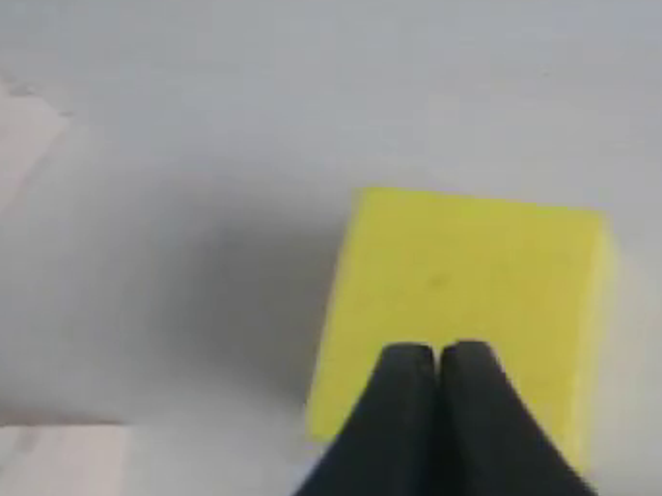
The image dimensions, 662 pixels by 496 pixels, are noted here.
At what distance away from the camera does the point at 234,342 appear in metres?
0.295

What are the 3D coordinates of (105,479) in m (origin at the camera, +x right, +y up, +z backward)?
(-0.062, -0.064, -0.285)

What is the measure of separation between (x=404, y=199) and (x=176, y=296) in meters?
0.109

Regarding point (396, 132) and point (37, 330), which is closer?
point (396, 132)

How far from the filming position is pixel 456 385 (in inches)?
4.08

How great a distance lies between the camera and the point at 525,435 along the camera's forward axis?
0.304ft

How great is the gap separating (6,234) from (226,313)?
0.280 ft

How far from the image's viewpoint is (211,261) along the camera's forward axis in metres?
0.302

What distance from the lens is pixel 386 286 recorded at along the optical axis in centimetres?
21.8

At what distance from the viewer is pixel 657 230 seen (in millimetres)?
257

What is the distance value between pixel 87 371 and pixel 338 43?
128mm

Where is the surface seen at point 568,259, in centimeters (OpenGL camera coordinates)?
(5.2, -0.3, -20.6)

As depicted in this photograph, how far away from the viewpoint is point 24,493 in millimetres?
250

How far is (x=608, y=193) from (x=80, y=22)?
191 millimetres

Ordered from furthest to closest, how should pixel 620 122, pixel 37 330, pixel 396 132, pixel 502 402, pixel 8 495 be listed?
pixel 37 330, pixel 396 132, pixel 620 122, pixel 8 495, pixel 502 402

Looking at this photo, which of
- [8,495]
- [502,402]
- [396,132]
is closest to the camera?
[502,402]

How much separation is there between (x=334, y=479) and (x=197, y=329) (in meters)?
0.216

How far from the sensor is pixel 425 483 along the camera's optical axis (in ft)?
0.301

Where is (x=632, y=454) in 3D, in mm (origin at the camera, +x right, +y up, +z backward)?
(79, -54, -251)

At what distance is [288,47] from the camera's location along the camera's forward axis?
30.6 centimetres

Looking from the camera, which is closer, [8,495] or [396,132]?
[8,495]

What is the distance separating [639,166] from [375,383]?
0.180m
